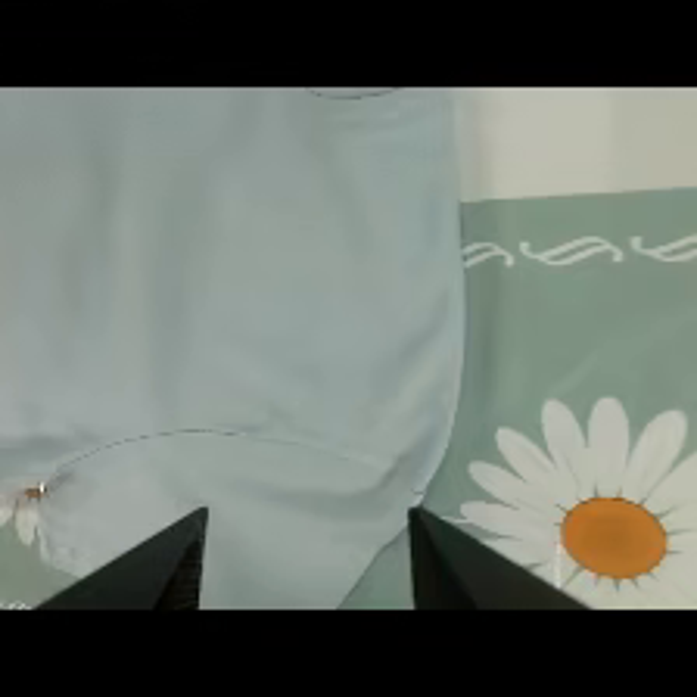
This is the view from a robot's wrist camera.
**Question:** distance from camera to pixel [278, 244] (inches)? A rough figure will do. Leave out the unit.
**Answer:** 12

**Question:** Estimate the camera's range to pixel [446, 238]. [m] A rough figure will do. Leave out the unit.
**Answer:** 0.27

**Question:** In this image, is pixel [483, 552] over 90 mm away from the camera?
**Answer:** Yes

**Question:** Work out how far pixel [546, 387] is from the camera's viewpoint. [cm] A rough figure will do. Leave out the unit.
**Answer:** 28

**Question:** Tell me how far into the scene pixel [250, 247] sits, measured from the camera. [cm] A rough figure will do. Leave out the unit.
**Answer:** 30

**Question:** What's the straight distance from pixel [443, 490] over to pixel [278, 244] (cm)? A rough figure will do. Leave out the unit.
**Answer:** 13

